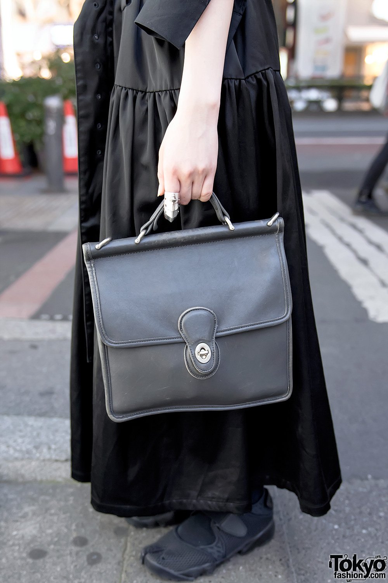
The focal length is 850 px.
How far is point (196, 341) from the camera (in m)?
1.333
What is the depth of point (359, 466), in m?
1.952
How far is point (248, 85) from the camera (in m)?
1.409
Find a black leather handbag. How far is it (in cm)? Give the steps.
Location: (193, 317)
Opposite edges: (100, 354), (288, 277)
Size in pixels = sqrt((288 - 100)^2 + (354 - 277)^2) = 203 px
True size ≈ 32.5 cm
Distance = focal length * true size / size in pixels = 850 * 32.5 / 203 = 136.1 cm
